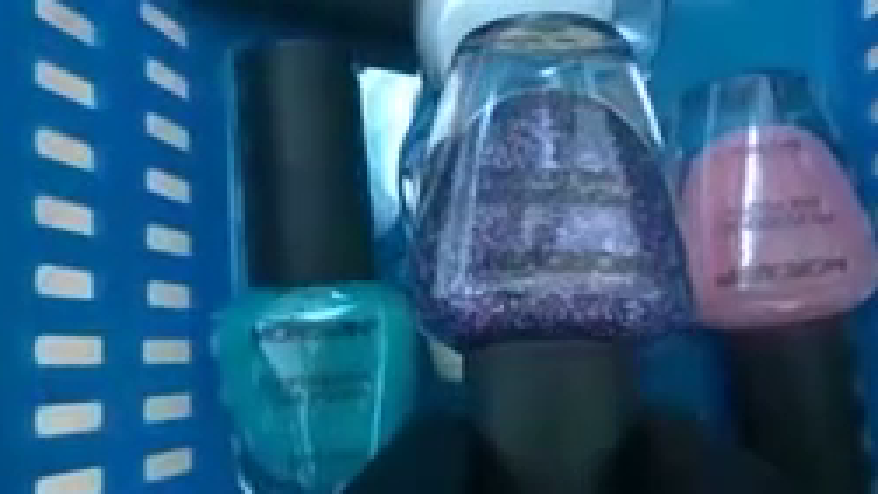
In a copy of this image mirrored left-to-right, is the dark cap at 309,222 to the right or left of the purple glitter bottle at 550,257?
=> right
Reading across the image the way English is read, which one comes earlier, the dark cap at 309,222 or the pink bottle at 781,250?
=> the dark cap
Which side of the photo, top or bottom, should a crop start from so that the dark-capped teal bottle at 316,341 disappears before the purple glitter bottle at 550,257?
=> bottom
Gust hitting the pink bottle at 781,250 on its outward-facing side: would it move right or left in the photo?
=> left
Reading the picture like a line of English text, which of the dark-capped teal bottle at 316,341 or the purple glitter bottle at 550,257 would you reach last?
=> the purple glitter bottle
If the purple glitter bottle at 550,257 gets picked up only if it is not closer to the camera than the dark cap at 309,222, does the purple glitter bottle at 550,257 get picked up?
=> no
